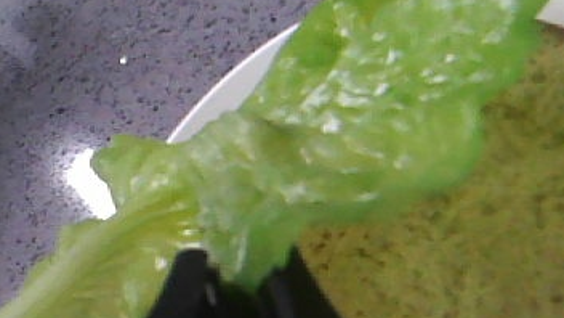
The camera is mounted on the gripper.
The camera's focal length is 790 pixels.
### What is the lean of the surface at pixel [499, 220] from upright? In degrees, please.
86°

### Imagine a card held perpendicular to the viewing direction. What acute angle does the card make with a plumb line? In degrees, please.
46°

